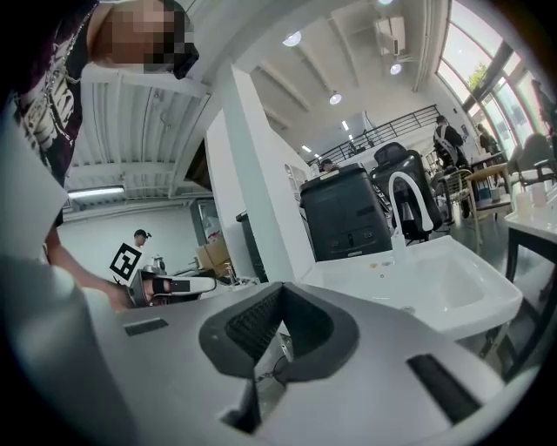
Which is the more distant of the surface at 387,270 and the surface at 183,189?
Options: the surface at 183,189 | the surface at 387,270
the surface at 183,189
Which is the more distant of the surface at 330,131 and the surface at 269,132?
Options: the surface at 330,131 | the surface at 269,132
the surface at 330,131
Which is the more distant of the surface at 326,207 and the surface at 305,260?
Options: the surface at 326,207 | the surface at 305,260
the surface at 326,207
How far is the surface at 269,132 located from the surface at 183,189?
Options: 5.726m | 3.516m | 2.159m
3.516m
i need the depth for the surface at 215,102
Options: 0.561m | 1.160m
1.160m
